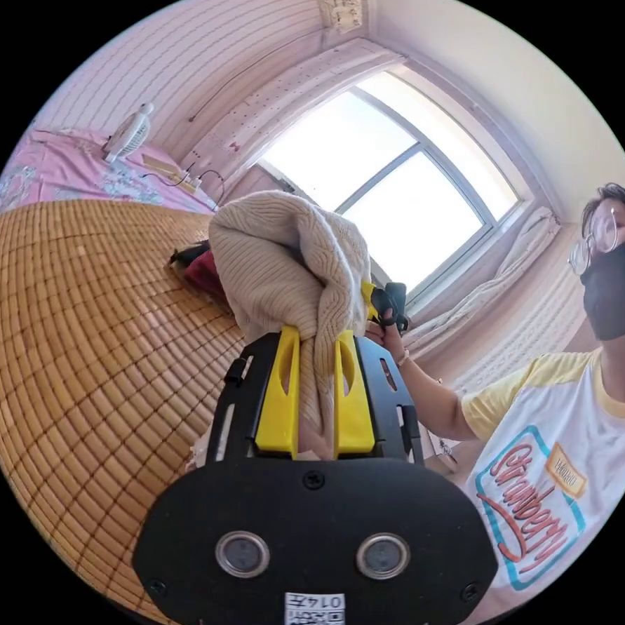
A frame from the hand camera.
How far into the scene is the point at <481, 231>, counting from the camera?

~126.0 cm

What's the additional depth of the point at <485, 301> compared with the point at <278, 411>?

~107.4 cm

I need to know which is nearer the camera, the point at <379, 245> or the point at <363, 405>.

the point at <363, 405>

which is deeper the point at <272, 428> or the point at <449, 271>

the point at <449, 271>

